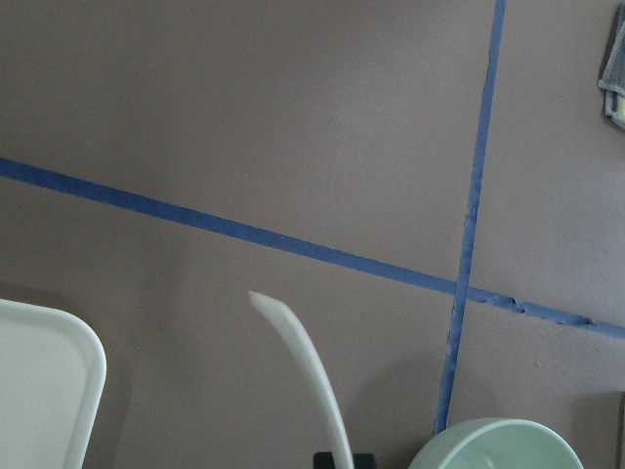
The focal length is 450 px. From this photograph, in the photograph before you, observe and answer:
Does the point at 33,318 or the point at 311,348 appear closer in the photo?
the point at 33,318

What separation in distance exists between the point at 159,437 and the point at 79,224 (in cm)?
12.8

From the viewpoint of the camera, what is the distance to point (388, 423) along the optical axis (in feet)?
0.998

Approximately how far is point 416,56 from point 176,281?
0.239 metres

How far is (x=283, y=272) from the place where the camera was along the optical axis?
29.0cm

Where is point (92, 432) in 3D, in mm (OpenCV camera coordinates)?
(-119, 105, 245)

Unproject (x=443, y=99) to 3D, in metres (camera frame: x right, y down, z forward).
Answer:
(0.100, -0.105, 0.347)

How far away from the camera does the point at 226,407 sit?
270 millimetres

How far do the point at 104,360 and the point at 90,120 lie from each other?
13.5cm

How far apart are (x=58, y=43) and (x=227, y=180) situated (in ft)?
0.397

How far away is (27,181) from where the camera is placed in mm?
246

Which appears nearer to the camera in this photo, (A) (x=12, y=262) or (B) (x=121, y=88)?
(A) (x=12, y=262)

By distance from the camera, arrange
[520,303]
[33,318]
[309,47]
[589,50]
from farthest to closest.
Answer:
[589,50]
[520,303]
[309,47]
[33,318]

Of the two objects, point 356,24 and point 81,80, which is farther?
point 356,24

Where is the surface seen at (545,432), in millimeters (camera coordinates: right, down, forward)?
(144, 121, 280)

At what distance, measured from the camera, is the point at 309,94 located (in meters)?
0.309

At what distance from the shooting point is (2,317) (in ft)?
0.767

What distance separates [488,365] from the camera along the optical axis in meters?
0.337

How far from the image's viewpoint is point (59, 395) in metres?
0.239

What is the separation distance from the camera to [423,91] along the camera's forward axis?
0.341m

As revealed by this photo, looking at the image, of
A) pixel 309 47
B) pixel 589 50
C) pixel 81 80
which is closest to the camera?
pixel 81 80

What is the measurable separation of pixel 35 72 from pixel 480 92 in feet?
1.011

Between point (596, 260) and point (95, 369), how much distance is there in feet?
1.272
